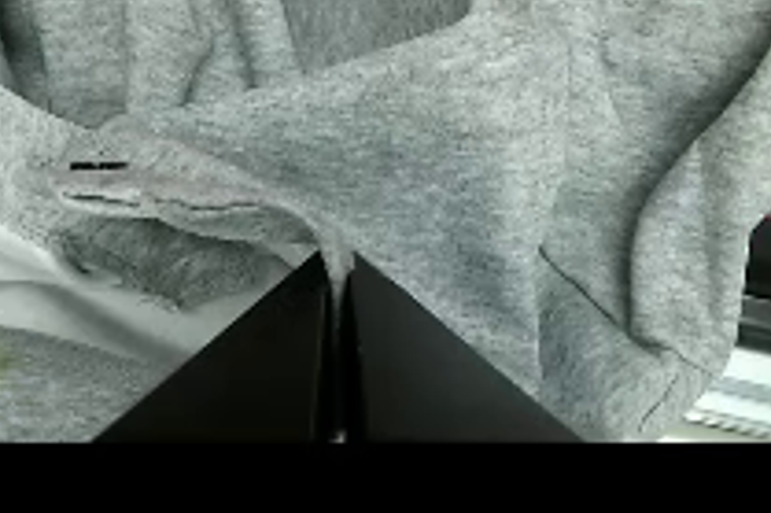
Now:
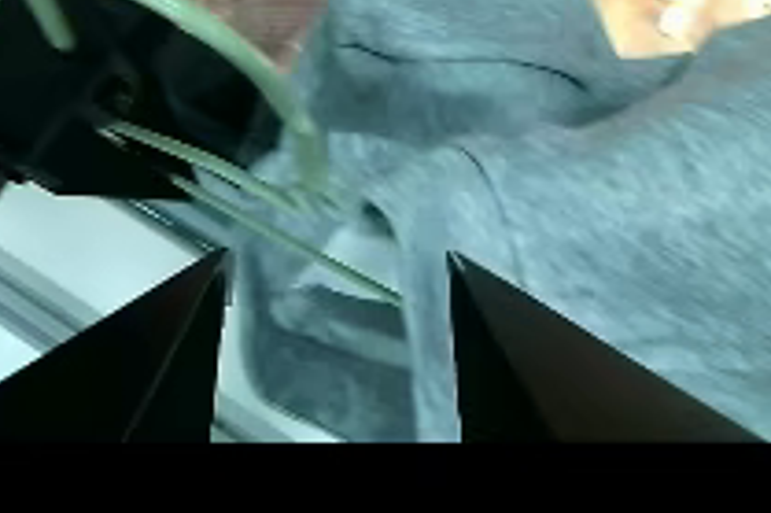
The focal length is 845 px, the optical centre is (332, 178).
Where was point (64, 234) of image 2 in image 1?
out of view
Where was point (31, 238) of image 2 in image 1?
out of view
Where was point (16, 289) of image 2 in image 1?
out of view
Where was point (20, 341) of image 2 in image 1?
out of view
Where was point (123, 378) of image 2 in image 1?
on the gripper
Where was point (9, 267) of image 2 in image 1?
out of view
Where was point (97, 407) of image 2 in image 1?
on the gripper
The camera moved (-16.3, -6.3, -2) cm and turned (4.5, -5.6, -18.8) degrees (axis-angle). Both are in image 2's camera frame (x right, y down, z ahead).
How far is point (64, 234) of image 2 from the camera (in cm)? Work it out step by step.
In image 1: out of view, so can't triangulate
Depth ≈ 51.0 cm
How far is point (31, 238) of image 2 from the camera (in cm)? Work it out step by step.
In image 1: out of view, so can't triangulate
Depth ≈ 51.9 cm
